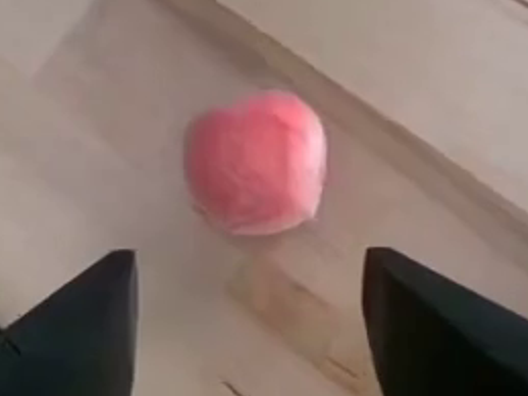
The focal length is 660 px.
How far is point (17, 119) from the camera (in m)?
0.164
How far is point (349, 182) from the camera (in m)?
0.154
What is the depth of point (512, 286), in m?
0.147
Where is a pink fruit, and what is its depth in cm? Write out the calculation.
Location: (253, 162)
Edge pixels: (189, 183), (327, 148)
Span in the image = √((327 − 189)² + (183 − 148)²) = 142 px
Real span ≈ 2.9 cm
Distance from the camera = focal length × real span / span in the image = 660 × 2.9 / 142 = 13.5 cm
